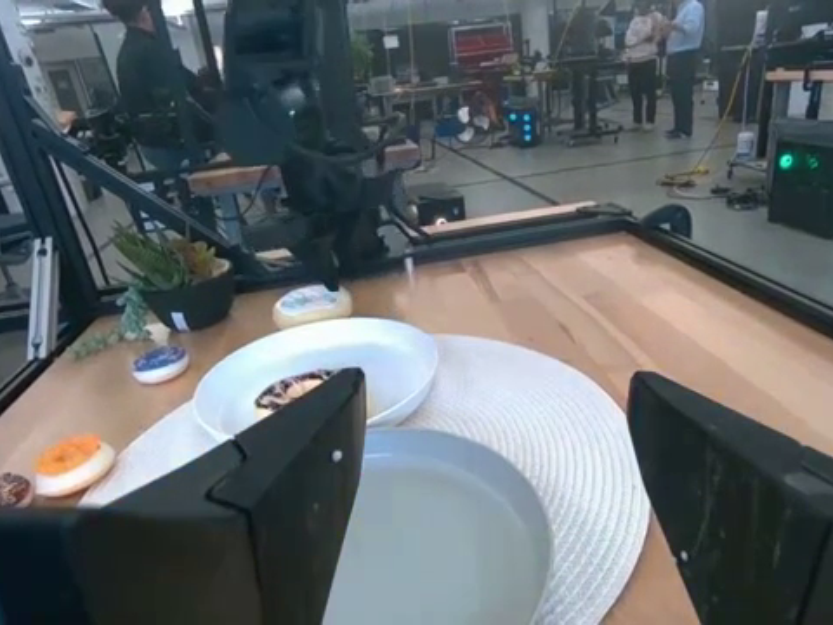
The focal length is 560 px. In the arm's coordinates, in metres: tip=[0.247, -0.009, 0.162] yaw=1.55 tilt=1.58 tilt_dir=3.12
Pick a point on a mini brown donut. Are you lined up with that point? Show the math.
Mini brown donut: at (2, 492)
Going straight down, the gripper lands: below the image
Offset right in the image ≈ -0.319 m
Offset up in the image ≈ 0.201 m
Image right, in the arm's axes = (cos(yaw), sin(yaw)) = (cos(1.55), sin(1.55)) = (0.021, 1.000)
Image up, in the arm's axes = (-sin(yaw), cos(yaw)) = (-1.000, 0.021)
Move = offset right · image right + offset up · image up = -0.319 · (0.021, 1.000) + 0.201 · (-1.000, 0.021) = (-0.208, -0.315) m
New position = tip + move = (0.247, -0.009) + (-0.208, -0.315) = (0.039, -0.324) m
Length of the move = √((-0.208)² + (-0.315)²) = 0.377 m
Lined up (within 0.02 m)? 0.377 ≥ 0.02, so no
